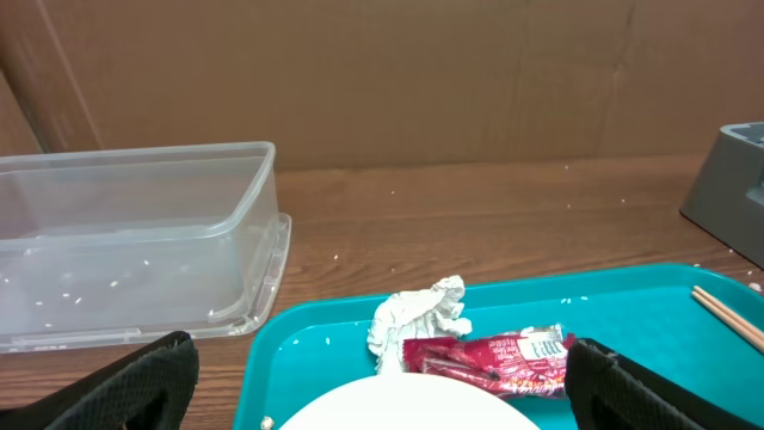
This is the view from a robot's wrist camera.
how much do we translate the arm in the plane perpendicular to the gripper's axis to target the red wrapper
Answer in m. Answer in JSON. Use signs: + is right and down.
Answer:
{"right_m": 0.091, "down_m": 0.142}
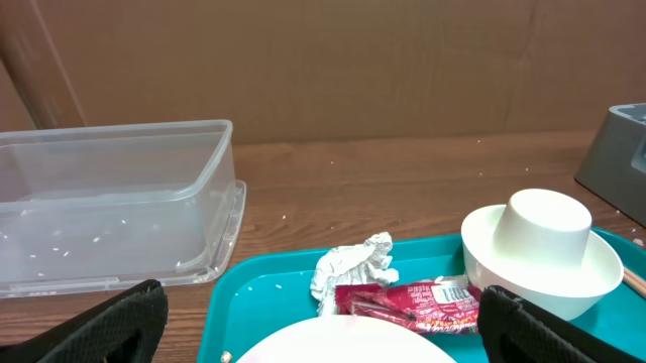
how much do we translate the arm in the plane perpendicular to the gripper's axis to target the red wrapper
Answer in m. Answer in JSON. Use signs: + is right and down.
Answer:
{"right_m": 0.091, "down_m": 0.142}
